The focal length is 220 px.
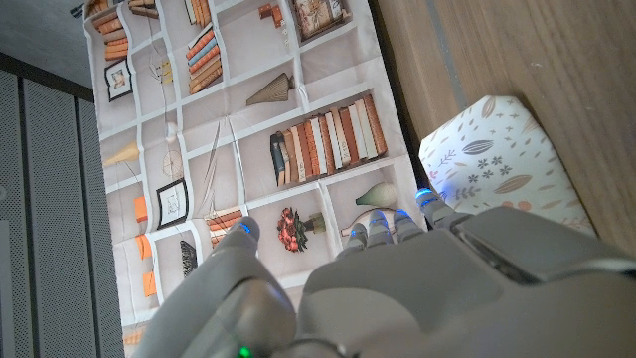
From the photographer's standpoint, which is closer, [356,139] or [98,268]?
[356,139]

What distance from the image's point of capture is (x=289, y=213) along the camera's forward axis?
20.07 inches

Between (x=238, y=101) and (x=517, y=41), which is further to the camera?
(x=238, y=101)

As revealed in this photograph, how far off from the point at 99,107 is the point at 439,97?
935 mm

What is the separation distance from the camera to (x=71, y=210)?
108.5 centimetres

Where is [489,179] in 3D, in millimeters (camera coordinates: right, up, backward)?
(129, 7, -167)

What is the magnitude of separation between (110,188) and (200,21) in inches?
20.16

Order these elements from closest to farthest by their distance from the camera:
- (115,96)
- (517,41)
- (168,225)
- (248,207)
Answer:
1. (517,41)
2. (248,207)
3. (168,225)
4. (115,96)

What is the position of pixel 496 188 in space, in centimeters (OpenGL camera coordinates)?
(12.9, 0.1, -16.0)

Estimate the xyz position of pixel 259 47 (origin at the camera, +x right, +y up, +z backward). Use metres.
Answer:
(-0.155, 0.345, -0.578)

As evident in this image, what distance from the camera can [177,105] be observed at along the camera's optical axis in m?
0.619

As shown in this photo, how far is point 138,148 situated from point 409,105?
72.9cm

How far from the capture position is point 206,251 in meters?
0.558

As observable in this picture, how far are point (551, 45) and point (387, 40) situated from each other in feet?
1.380

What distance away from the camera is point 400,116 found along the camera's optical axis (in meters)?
0.482

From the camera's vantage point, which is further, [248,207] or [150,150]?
[150,150]

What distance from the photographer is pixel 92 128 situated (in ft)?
4.162

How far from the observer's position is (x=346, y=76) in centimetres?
49.4

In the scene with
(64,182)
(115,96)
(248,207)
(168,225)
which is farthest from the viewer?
(64,182)

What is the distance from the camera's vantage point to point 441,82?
0.285 m

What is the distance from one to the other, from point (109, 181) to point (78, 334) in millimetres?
841

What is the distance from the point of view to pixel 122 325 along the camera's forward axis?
1.961 ft

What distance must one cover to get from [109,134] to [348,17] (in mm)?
751
